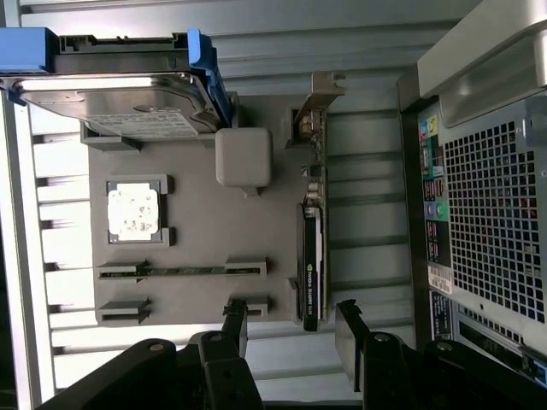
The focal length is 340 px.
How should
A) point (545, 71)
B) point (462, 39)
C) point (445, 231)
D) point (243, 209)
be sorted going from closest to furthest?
point (545, 71)
point (462, 39)
point (445, 231)
point (243, 209)

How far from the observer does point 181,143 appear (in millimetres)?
307

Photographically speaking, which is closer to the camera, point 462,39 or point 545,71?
point 545,71

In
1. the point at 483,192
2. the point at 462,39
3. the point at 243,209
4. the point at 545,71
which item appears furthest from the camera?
the point at 243,209

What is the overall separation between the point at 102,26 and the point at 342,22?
0.736 feet

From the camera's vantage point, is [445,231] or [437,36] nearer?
[445,231]

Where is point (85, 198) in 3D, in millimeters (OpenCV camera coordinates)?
(-176, -10, 314)

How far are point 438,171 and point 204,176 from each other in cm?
19.9

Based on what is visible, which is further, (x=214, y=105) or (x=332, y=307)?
(x=332, y=307)

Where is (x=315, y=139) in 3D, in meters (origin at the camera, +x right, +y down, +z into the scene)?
(0.032, -0.052, 0.253)

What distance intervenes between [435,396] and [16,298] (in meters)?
0.363

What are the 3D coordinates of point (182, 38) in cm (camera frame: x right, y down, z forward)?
(-4.3, -8.1, 15.8)

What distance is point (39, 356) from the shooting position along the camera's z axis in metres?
0.317

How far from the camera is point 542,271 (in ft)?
0.574

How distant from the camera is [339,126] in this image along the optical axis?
31.5 centimetres

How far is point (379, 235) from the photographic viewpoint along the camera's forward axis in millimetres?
316

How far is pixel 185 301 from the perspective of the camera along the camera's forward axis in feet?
1.015

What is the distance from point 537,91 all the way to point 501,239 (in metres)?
0.087

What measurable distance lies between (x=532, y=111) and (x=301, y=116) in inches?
5.42

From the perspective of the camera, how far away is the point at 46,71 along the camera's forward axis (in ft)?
0.508

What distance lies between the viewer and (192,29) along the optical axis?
14.9 centimetres

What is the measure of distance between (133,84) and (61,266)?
0.234 meters

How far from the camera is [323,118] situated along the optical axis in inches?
9.14
